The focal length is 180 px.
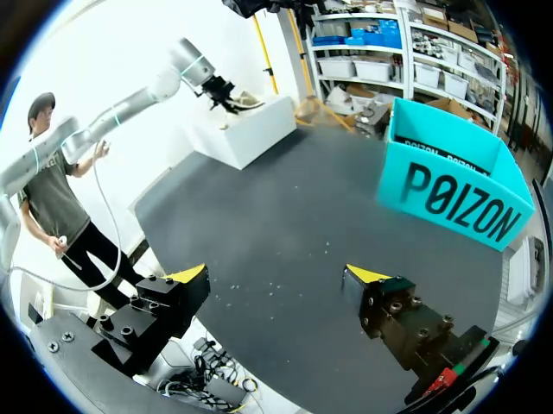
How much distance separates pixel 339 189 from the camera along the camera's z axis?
0.411 meters

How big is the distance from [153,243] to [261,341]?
1.358 feet

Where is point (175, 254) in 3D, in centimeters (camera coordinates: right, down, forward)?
(-25.6, 12.6, 39.5)

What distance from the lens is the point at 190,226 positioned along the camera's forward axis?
0.446 metres

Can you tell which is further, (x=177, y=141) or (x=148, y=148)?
(x=177, y=141)

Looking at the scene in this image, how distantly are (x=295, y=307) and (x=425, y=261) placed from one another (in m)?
0.252

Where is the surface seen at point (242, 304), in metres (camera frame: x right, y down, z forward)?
(-0.063, 0.177, 0.286)

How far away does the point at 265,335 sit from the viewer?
241 millimetres

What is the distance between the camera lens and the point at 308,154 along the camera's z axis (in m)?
0.528

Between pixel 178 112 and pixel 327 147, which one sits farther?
pixel 178 112

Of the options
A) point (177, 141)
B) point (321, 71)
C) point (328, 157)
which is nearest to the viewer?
point (328, 157)

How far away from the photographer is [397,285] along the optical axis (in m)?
0.069

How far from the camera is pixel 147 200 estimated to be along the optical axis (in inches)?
24.08

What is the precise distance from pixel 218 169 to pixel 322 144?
35.8 cm

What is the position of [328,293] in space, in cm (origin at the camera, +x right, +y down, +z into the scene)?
(8.3, 14.6, 26.6)

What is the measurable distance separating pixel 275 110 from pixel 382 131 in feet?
4.835

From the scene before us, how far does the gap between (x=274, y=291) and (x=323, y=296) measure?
0.085m

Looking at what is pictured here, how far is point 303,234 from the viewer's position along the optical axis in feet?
1.167

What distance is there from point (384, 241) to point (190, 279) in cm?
32.8

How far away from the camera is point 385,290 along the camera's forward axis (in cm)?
6.6

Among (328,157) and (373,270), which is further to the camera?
(328,157)

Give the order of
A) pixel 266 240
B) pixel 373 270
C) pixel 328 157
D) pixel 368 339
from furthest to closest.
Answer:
pixel 328 157 > pixel 266 240 > pixel 373 270 > pixel 368 339

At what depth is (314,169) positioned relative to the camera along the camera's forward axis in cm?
47.8
